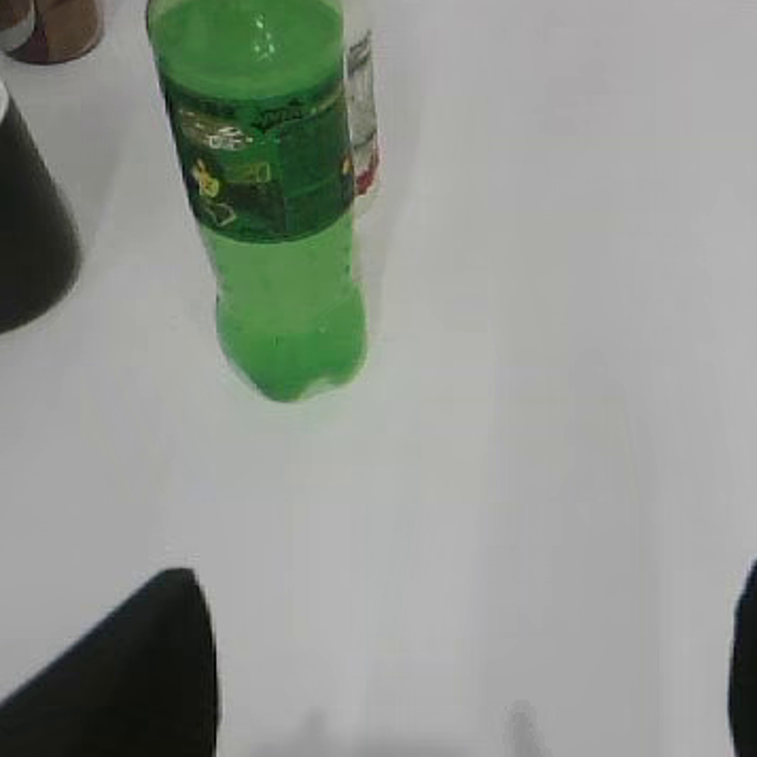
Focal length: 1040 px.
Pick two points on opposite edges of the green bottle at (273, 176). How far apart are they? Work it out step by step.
Physical size: about 5.4 cm
Edge pixels: (185, 183), (349, 171)
Size in pixels = sqrt((349 - 185)^2 + (183 - 171)^2) = 164 px
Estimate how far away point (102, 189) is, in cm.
49.3
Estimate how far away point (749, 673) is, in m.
0.114
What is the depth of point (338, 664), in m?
0.356
